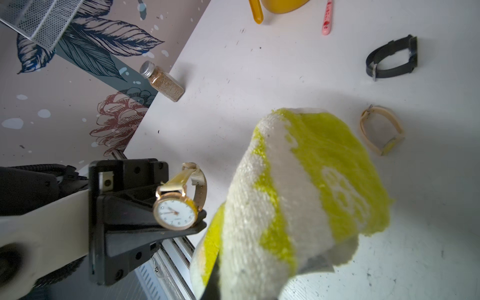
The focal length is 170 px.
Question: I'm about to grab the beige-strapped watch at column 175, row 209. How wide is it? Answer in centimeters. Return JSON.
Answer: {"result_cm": 3.1}

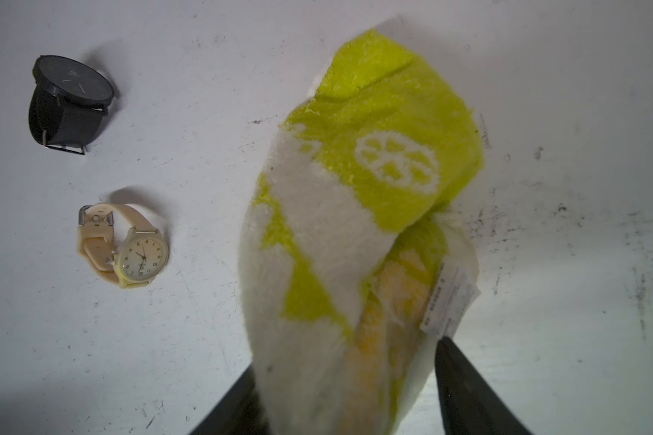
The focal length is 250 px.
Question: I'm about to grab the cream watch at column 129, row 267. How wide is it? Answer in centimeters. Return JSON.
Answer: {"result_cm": 5.1}

